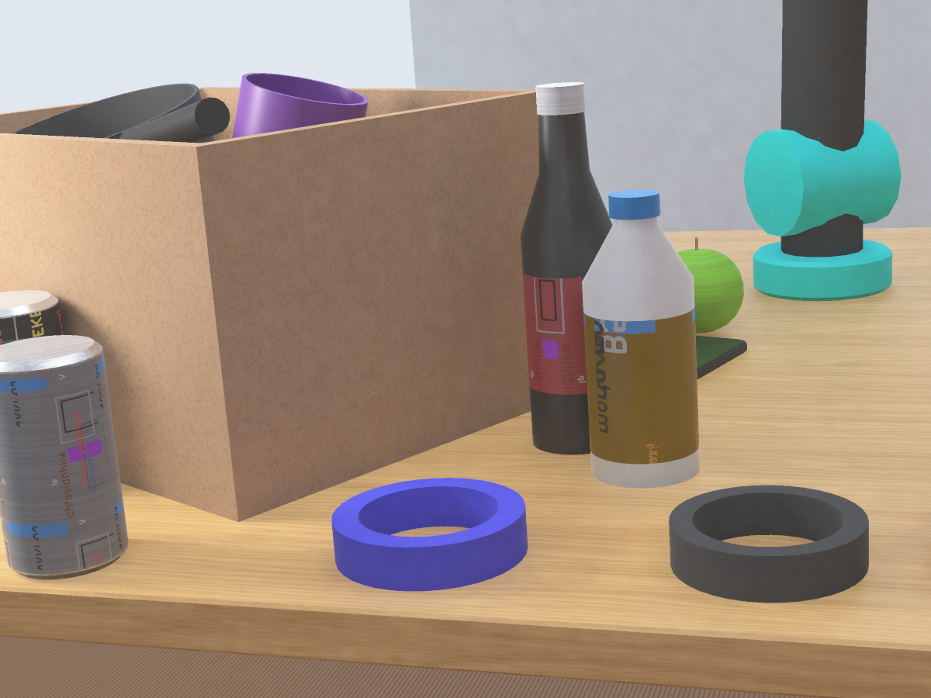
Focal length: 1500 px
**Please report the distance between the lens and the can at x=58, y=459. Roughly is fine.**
79 centimetres

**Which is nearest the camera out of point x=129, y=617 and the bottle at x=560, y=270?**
point x=129, y=617

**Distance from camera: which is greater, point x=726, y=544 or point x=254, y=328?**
point x=254, y=328

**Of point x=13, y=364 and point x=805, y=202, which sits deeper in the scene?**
point x=805, y=202

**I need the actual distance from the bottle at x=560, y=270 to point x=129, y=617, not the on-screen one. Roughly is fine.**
33 centimetres

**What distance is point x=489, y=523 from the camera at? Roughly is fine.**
78 centimetres

